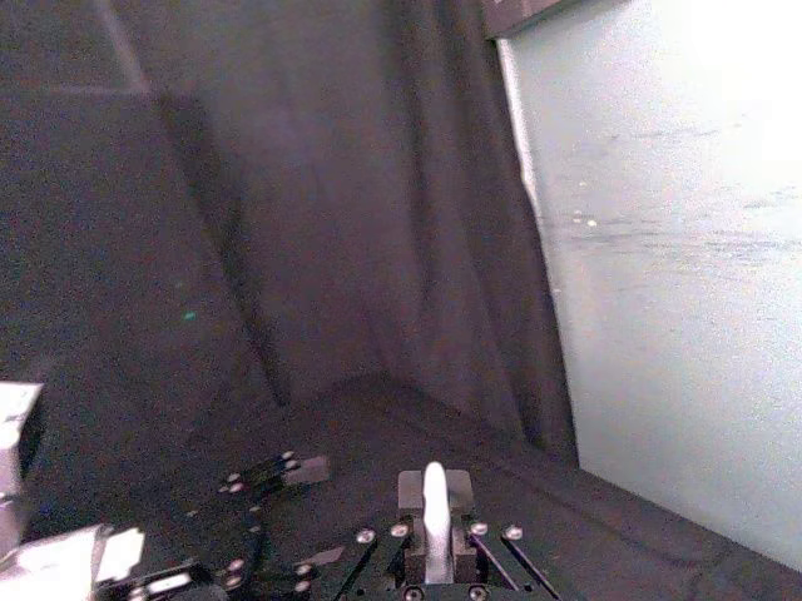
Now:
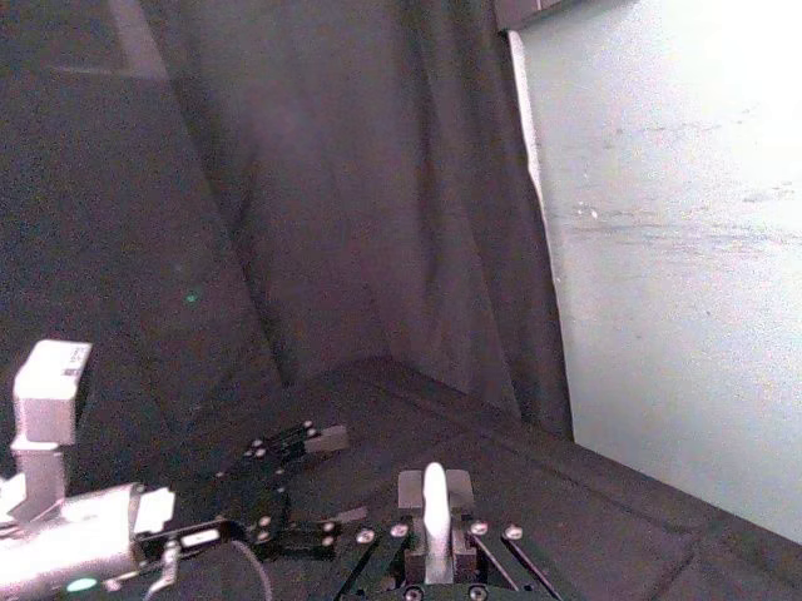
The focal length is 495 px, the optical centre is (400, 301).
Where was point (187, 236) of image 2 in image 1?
[175, 255]
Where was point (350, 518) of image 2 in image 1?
[326, 560]
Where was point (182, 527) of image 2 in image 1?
[149, 573]
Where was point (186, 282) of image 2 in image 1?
[175, 302]
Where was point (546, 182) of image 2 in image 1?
[541, 191]
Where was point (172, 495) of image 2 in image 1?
[141, 536]
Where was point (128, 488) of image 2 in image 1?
[93, 531]
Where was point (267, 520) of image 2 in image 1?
[239, 563]
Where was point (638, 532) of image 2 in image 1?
[640, 565]
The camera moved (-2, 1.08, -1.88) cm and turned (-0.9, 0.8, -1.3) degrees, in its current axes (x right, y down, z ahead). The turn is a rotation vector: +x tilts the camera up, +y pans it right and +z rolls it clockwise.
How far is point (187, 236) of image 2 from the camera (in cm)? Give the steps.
Same point in image 1: (175, 255)
Lens distortion: small
Corrected for the turn = (175, 255) rotated by (0.9, -0.8, 1.3) degrees = (167, 242)
Parallax in x = 167 − 187 = -20 px
Pixels from centre = 167 − 400 = -233 px
Depth = (focal length × move right − pixels from centre × move ahead) / parallax = (495 × (-2) − (-233) × (-1.88)) / (-20) = (-990 − 438.04) / (-20) = -1428.04 / (-20) = 71.4 cm
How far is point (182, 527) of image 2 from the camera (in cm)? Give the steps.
Same point in image 1: (149, 573)
Lens distortion: small
Corrected for the turn = (149, 573) rotated by (0.9, -0.8, 1.3) degrees = (136, 559)
Parallax in x = 136 − 182 = -46 px
Pixels from centre = 136 − 400 = -264 px
Depth = (focal length × move right − pixels from centre × move ahead) / parallax = (495 × (-2) − (-264) × (-1.88)) / (-46) = (-990 − 496.32) / (-46) = -1486.32 / (-46) = 32.3 cm
